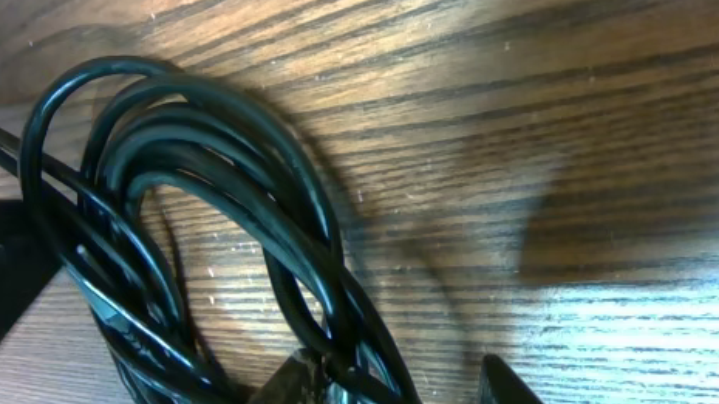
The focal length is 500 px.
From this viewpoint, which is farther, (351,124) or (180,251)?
(180,251)

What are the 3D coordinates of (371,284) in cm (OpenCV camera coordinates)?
(0.3, 2.1, 12.8)

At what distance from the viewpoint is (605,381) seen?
10.5 centimetres

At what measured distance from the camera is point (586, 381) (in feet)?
0.35

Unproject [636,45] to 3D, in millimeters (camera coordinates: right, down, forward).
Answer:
(46, -26, 79)

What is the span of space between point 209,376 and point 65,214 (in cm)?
6.7

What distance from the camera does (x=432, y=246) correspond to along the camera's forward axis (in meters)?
0.12

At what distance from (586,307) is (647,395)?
24 mm

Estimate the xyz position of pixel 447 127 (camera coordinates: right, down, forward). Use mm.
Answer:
(18, -15, 102)

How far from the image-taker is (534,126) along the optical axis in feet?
0.30

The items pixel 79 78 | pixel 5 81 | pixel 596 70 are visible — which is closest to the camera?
pixel 596 70

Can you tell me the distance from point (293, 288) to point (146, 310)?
0.07 m

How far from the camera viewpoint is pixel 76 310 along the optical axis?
8.38 inches

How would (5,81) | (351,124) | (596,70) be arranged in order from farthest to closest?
(5,81) > (351,124) > (596,70)

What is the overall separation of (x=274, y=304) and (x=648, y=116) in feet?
0.36

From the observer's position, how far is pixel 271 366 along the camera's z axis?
0.16 metres

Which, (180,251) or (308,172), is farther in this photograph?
(180,251)

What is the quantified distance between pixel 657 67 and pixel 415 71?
0.04 metres

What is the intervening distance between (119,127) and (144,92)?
1.9cm

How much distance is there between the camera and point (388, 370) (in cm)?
11.5

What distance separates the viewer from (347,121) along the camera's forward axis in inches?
4.48

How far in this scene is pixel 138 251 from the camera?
6.27 inches

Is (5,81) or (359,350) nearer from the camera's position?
(359,350)
